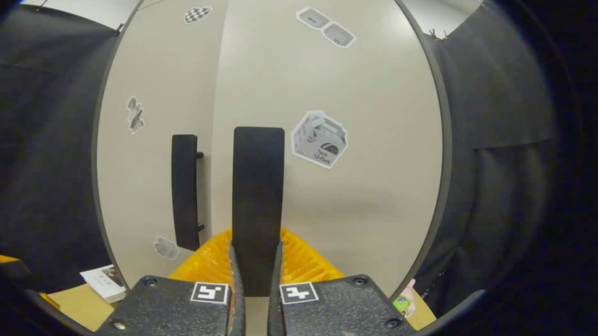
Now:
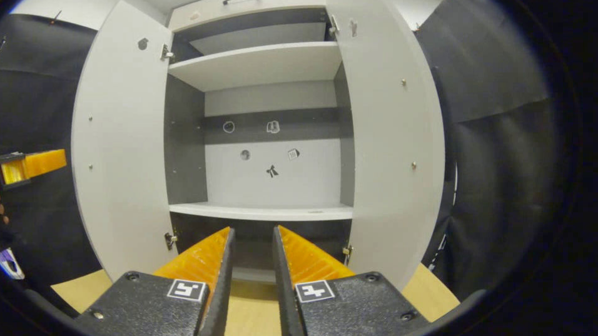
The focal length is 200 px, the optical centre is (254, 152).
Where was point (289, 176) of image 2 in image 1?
hidden
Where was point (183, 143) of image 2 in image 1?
hidden
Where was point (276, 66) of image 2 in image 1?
hidden
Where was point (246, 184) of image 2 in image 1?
hidden
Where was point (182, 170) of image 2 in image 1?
hidden
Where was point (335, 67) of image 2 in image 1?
hidden
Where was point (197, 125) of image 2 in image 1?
hidden
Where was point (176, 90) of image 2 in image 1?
hidden
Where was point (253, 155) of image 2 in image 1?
hidden
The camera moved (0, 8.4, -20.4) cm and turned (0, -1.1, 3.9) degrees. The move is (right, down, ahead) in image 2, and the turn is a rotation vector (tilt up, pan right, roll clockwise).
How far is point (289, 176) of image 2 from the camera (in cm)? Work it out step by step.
Same point in image 1: hidden, so can't triangulate
Depth ~ 69.6 cm
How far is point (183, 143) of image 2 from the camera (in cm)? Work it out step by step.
Same point in image 1: hidden, so can't triangulate
Depth ~ 61.4 cm
